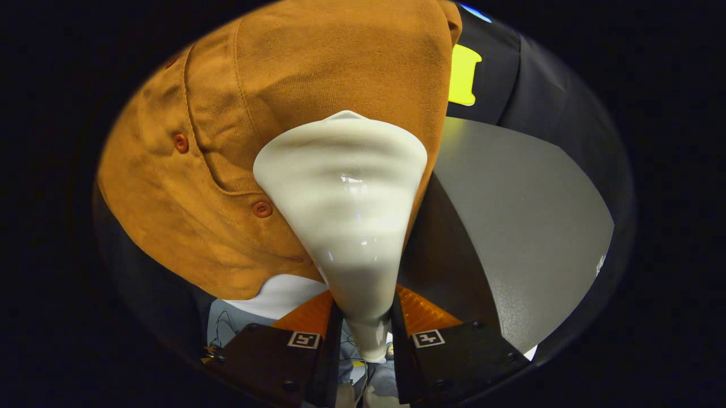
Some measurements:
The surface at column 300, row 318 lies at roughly 88 millimetres from the camera.
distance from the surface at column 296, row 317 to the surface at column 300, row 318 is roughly 3 millimetres
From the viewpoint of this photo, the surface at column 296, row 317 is 89 millimetres away.
